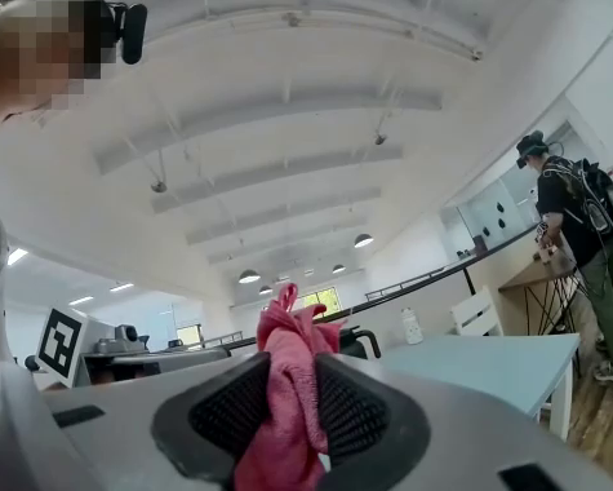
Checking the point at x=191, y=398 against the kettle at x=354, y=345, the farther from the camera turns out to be the kettle at x=354, y=345.
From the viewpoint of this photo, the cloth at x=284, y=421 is 0.08 meters away.
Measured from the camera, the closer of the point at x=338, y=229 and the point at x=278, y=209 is the point at x=278, y=209.
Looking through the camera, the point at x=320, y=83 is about 2.19 meters away.
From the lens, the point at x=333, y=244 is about 6.56 meters away.
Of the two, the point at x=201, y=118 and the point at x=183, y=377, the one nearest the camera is the point at x=183, y=377.
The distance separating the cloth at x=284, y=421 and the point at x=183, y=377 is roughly 0.06 meters.
